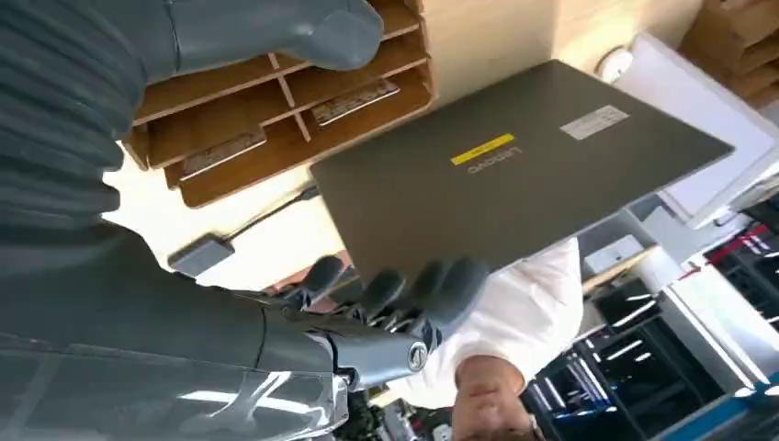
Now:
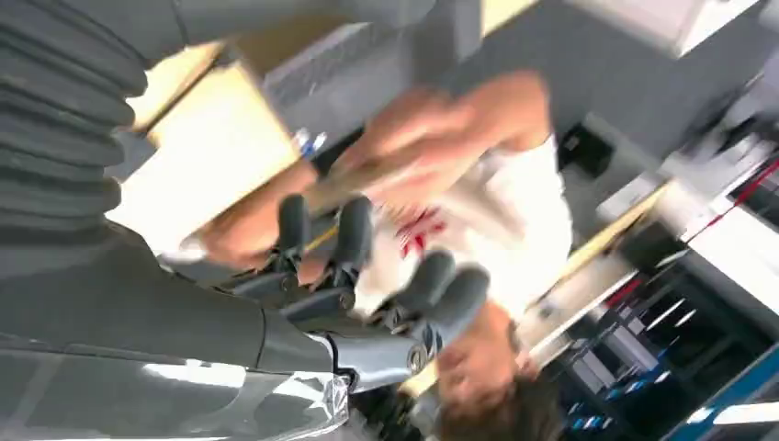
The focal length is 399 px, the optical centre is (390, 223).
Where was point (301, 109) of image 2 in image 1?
hidden
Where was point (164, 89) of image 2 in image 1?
[256, 212]
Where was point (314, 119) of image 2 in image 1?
hidden
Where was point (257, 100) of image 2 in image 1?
[327, 214]
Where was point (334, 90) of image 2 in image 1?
hidden
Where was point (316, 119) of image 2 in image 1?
hidden
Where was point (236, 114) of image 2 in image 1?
[307, 224]
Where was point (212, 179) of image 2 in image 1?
[270, 266]
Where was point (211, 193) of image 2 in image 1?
[266, 275]
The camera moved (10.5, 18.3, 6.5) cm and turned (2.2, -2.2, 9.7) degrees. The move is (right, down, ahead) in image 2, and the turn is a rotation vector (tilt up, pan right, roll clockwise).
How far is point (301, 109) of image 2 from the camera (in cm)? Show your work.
In image 1: hidden, so can't triangulate
Depth ≈ 55.0 cm
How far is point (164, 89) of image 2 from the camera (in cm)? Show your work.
In image 1: (256, 212)
Lens distortion: small
With the camera's turn undone = (256, 212) rotated by (-2.2, 2.2, -9.7) degrees = (274, 248)
Disparity in y = 248 - 89 = 159 px
Pixels from centre = 248 - 223 = 25 px
Depth = (focal length * move down - pixels from centre * move ahead) / disparity = (399 * 18.3 - 25 * 6.5) / 159 = (7301.7 - 162.5) / 159 = 7139.2 / 159 = 44.9 cm
